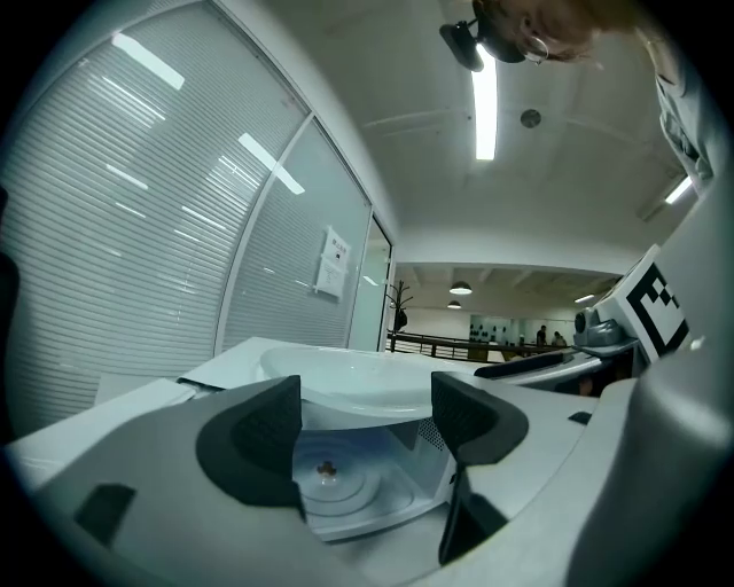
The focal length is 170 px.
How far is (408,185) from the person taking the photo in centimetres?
252.9

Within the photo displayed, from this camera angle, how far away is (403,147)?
75.19 inches

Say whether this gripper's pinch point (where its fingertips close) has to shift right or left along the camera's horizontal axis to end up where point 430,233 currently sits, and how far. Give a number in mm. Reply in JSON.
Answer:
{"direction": "right", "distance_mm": 926}

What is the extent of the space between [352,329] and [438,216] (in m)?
2.186

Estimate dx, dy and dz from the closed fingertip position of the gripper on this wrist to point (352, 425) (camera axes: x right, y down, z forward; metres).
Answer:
(-0.023, 0.069, 0.025)

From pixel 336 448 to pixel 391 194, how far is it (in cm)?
273.1

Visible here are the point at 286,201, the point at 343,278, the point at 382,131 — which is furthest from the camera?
the point at 382,131

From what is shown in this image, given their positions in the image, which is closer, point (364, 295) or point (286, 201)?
point (286, 201)

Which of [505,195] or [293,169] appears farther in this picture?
[505,195]

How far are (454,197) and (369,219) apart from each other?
5.738ft

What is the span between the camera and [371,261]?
1962 mm

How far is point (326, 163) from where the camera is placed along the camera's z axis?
42.94 inches

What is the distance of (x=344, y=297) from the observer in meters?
1.415

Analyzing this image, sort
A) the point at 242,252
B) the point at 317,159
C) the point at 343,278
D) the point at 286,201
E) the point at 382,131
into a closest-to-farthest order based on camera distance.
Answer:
the point at 242,252, the point at 286,201, the point at 317,159, the point at 343,278, the point at 382,131

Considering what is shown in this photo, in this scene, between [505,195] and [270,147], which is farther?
[505,195]

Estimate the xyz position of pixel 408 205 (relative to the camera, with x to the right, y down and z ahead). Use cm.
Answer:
(67.9, -146.9, 277.1)

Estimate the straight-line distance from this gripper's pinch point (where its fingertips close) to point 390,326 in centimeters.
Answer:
242.1

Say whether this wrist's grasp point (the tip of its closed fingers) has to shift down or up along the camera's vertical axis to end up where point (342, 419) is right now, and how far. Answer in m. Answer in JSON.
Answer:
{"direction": "down", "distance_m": 0.059}

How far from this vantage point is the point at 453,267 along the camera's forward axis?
2.413m

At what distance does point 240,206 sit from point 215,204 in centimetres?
11.5

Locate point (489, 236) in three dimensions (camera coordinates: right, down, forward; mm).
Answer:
(1715, -782, 2147)

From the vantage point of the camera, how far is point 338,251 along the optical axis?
1.303 metres

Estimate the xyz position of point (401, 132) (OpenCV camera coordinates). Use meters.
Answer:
(0.371, -1.802, 1.548)

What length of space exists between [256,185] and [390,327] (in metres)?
2.237

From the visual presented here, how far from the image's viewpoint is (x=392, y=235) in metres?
2.429

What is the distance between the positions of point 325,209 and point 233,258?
732 mm

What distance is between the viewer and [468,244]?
2.244m
